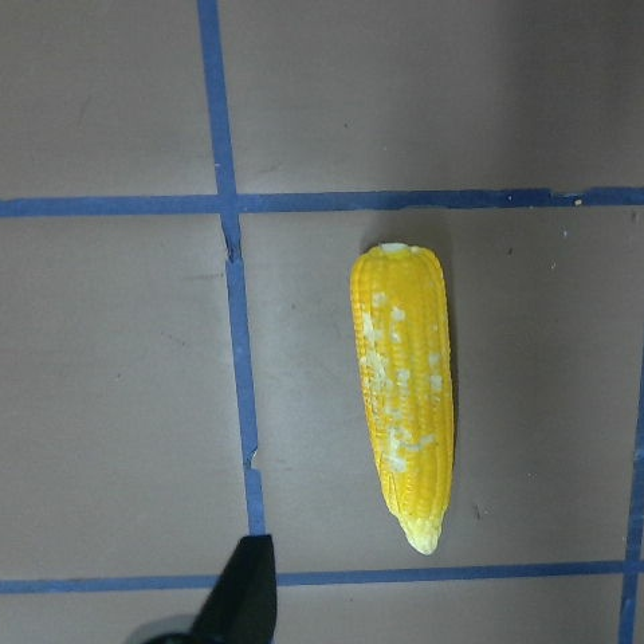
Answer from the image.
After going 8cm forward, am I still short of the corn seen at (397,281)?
Yes

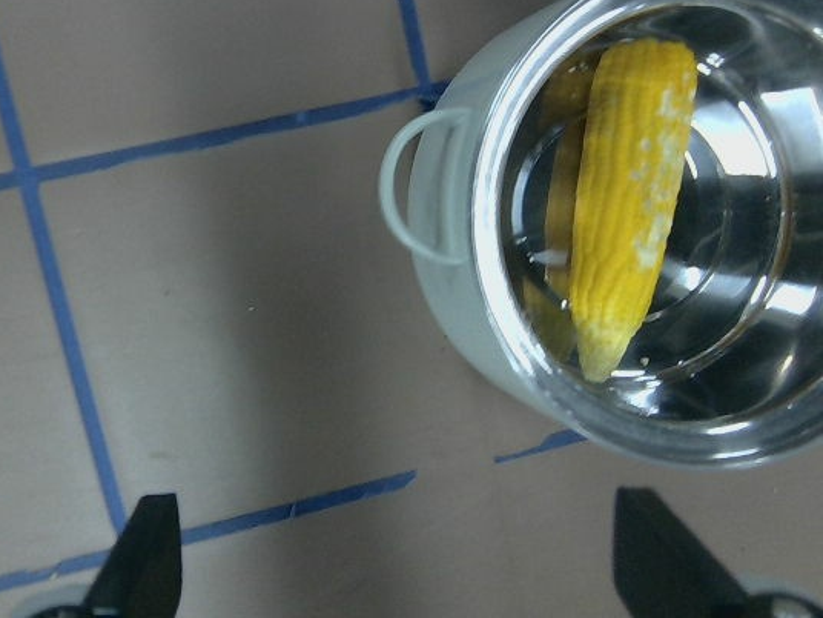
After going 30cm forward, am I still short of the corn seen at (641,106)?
No

